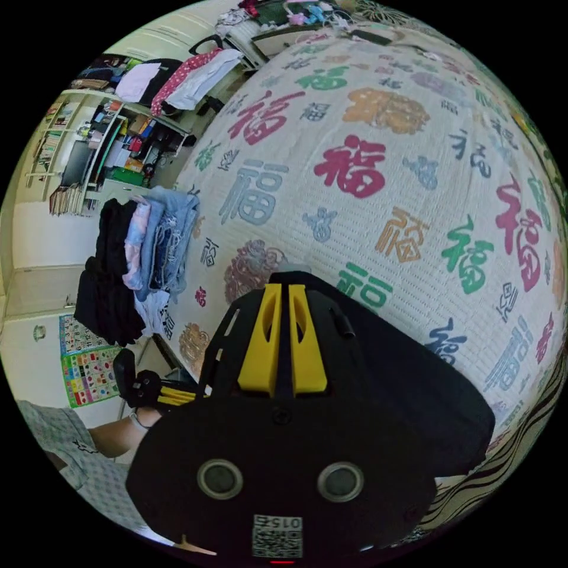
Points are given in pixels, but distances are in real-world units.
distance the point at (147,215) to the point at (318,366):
413mm
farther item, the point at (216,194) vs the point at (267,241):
the point at (216,194)
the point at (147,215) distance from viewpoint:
265mm
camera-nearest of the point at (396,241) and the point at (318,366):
the point at (318,366)
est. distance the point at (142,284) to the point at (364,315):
502mm
